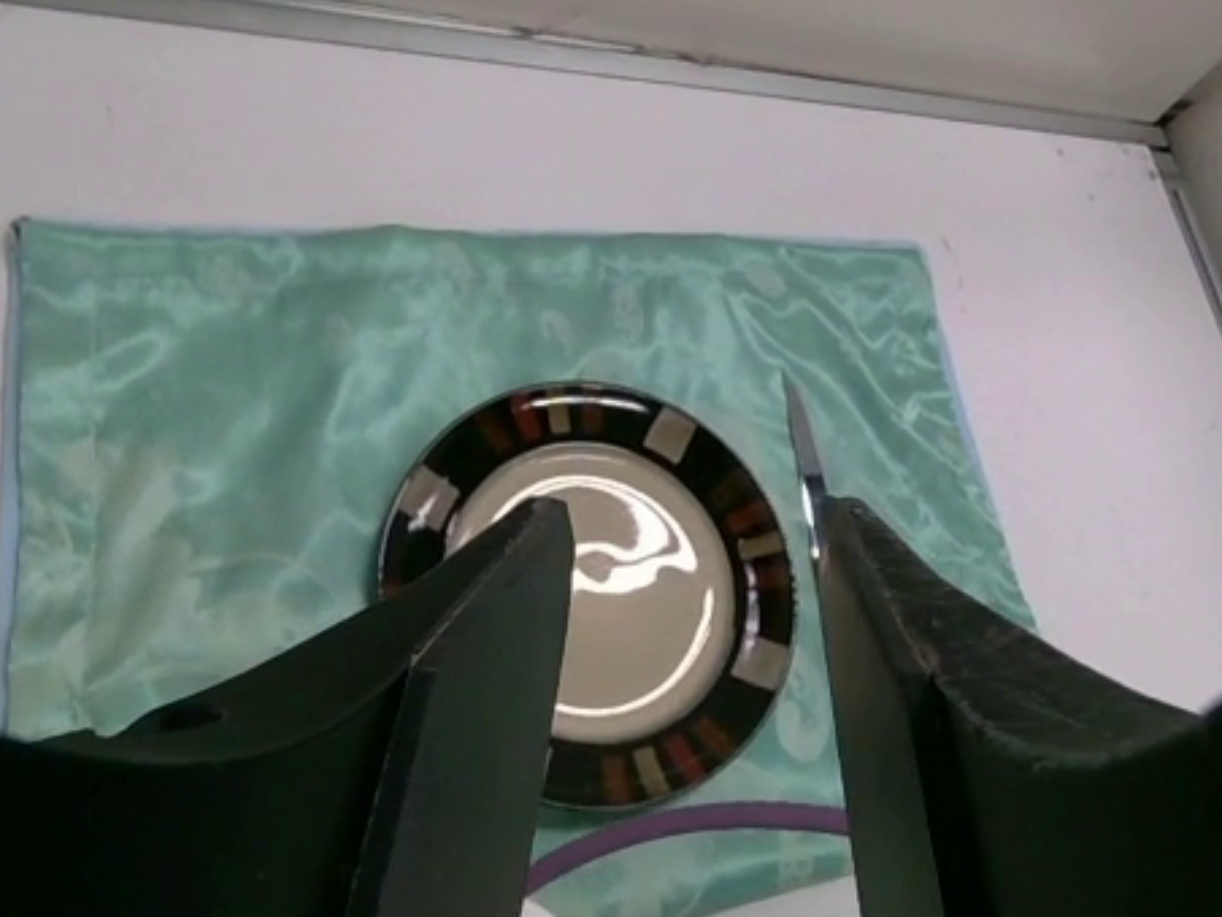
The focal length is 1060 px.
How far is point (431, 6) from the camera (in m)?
0.67
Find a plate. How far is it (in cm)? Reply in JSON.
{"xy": [682, 574], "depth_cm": 58.0}
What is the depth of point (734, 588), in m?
0.59
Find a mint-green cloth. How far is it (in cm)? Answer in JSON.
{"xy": [231, 396], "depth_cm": 52.4}
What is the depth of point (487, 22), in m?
0.69
